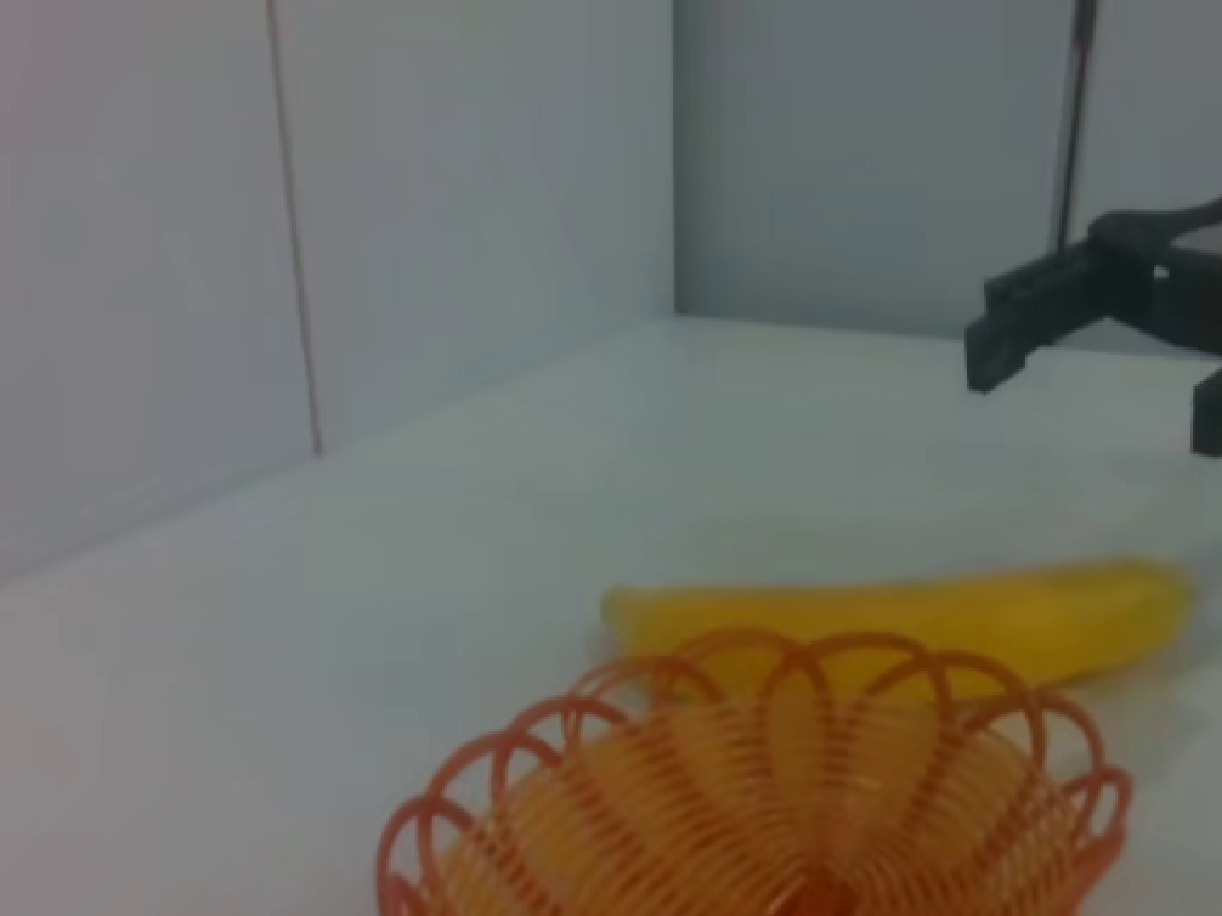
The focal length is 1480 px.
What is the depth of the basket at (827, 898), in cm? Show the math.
Physical size ≈ 13.8 cm
Opposite edges: (380, 898), (1079, 898)
Apparent size = 1079 − 380 = 699 px
Depth = focal length × physical size ÷ apparent size = 1480 × 13.8 ÷ 699 = 29.2 cm
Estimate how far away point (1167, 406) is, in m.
0.736
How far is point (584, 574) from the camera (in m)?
0.551
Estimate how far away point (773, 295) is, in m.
0.982
